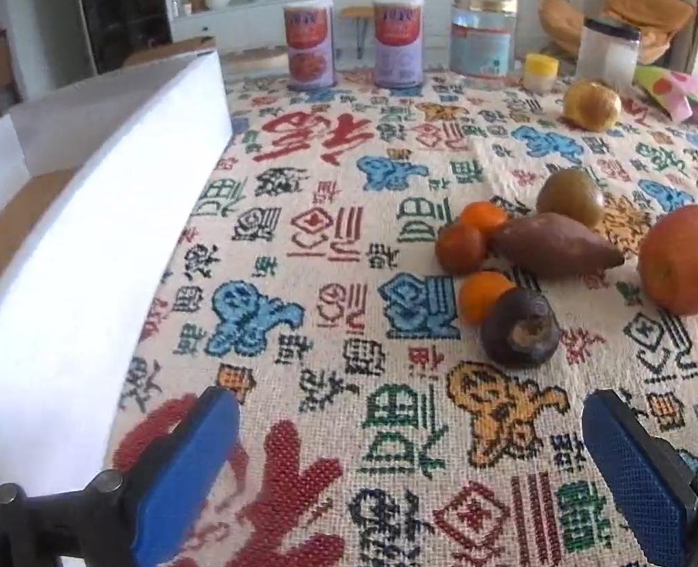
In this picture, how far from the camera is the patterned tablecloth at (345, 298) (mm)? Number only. 251
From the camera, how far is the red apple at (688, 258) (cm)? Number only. 17.9
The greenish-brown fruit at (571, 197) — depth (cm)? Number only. 24.6
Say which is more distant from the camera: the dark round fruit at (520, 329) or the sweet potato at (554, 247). sweet potato
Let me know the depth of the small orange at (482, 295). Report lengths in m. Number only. 0.215
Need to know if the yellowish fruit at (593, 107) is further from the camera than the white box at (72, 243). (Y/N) Y
